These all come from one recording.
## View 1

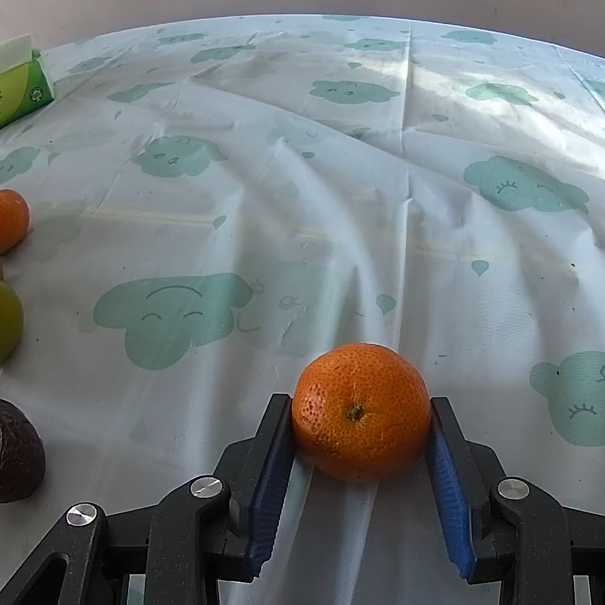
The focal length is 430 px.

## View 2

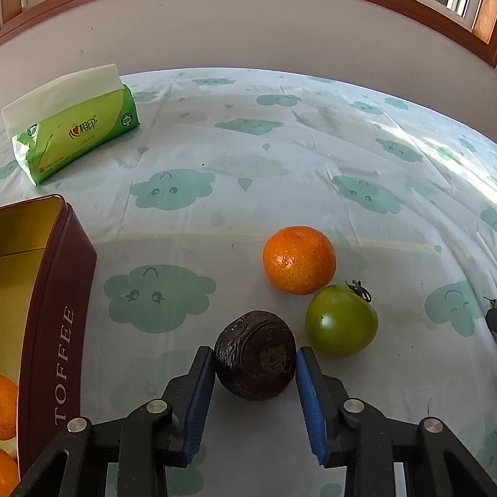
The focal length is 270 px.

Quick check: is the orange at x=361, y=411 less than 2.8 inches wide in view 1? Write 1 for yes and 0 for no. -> 1
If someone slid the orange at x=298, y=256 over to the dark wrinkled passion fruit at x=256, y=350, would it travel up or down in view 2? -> Down.
